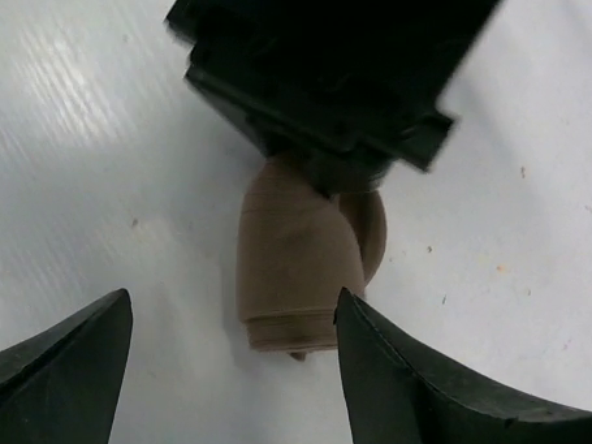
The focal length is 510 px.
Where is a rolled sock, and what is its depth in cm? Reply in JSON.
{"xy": [294, 271], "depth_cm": 18.5}
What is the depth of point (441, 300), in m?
0.25
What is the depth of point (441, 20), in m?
0.12
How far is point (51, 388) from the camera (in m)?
0.09
